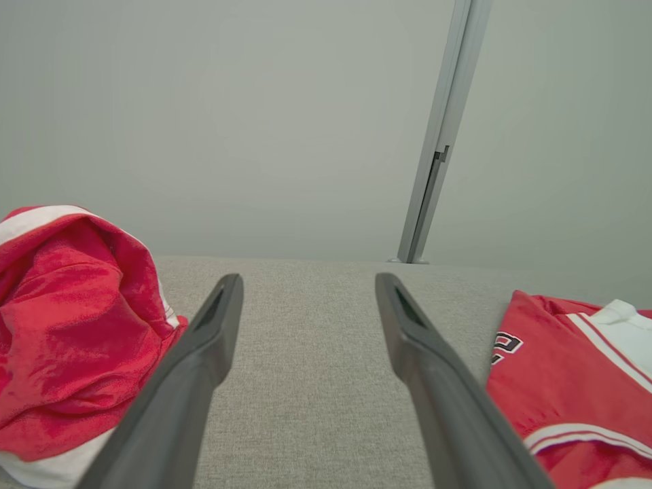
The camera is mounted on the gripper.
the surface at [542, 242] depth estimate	83.0 centimeters
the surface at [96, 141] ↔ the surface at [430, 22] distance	63.9 centimeters
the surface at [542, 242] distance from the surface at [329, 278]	67.4 centimeters
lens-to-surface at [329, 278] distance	41.4 centimeters
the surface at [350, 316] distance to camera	33.4 centimeters
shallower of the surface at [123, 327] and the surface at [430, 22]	the surface at [123, 327]
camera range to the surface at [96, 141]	60.1 centimeters
